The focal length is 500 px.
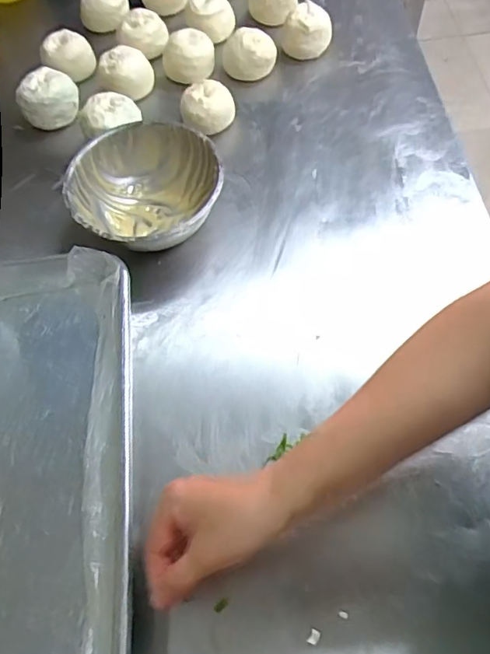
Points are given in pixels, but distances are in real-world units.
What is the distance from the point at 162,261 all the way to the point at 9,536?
1.009ft

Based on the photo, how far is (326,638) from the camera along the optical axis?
1.298 feet

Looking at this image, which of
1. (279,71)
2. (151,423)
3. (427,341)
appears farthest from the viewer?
(279,71)

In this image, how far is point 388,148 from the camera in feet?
2.05

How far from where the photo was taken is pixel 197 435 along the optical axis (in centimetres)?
47.3

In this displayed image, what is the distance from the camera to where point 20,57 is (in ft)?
3.03

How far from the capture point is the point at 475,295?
332 millimetres

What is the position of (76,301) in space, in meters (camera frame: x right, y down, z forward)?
(-0.183, -0.028, 0.549)

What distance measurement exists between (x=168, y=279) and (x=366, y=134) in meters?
0.32

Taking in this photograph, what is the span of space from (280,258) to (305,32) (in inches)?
13.87

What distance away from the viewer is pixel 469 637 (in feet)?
1.28

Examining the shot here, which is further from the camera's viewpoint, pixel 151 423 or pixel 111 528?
pixel 151 423

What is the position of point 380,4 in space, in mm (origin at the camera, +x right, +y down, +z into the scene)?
(205, -488, 760)

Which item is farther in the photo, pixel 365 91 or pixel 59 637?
pixel 365 91

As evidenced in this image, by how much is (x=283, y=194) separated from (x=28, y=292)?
31.4cm

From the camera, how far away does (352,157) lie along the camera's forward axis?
2.045ft

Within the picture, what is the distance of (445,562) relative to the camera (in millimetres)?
412

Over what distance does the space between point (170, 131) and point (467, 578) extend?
53.5 cm

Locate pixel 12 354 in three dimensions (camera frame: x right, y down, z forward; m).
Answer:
(-0.245, 0.029, 0.533)

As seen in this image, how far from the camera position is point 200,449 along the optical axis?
18.28 inches

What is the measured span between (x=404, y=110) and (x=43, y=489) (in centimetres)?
61.4

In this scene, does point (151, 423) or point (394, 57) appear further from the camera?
point (394, 57)

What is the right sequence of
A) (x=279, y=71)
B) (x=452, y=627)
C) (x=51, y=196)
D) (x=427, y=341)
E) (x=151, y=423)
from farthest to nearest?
(x=279, y=71), (x=51, y=196), (x=151, y=423), (x=452, y=627), (x=427, y=341)
